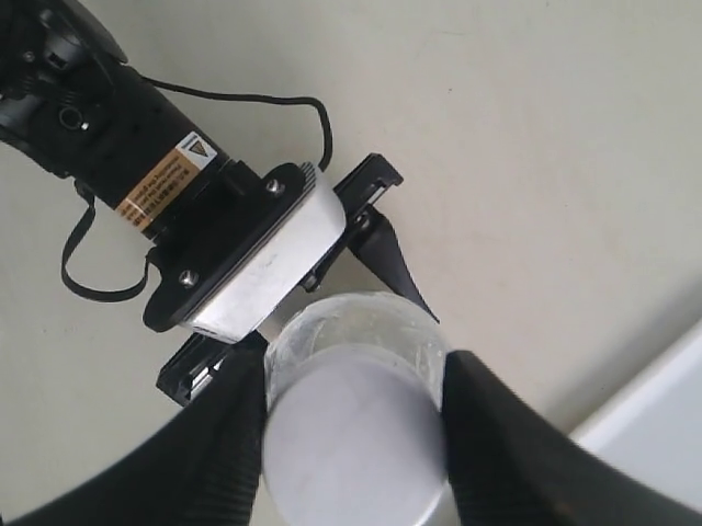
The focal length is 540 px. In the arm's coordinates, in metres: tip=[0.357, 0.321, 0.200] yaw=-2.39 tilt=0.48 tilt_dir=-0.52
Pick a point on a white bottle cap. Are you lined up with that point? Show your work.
White bottle cap: at (354, 446)
Going straight down, the gripper lands at: (356, 393)
Gap right in the picture ~ 0.004 m
Gap up in the picture ~ -0.003 m
Picture right, in the arm's axes = (cos(yaw), sin(yaw)) = (cos(-2.39), sin(-2.39)) = (-0.731, -0.683)
Picture up, in the arm's axes = (-sin(yaw), cos(yaw)) = (0.683, -0.731)
Move = gap right * picture right + gap up * picture up = 0.004 * (-0.731, -0.683) + (-0.003) * (0.683, -0.731) = (-0.005, -0.001) m
Target = tip + move = (0.357, 0.321) + (-0.005, -0.001) = (0.352, 0.320) m
Length of the move = sqrt((-0.005)**2 + (-0.001)**2) = 0.005 m
Lined up (within 0.02 m)? 0.005 < 0.02, so yes
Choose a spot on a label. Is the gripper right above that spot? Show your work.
Label: at (193, 153)
Going straight down, the gripper lands at: (356, 393)
Gap right in the picture ~ -0.091 m
Gap up in the picture ~ 0.086 m
Picture right, in the arm's axes = (cos(yaw), sin(yaw)) = (cos(-2.39), sin(-2.39)) = (-0.731, -0.683)
Picture up, in the arm's axes = (-sin(yaw), cos(yaw)) = (0.683, -0.731)
Move = gap right * picture right + gap up * picture up = -0.091 * (-0.731, -0.683) + 0.086 * (0.683, -0.731) = (0.125, -0.001) m
Target = tip + move = (0.357, 0.321) + (0.125, -0.001) = (0.482, 0.320) m
Length of the move = sqrt(0.125**2 + (-0.001)**2) = 0.125 m
Lined up (within 0.02 m)? 0.125 >= 0.02, so no
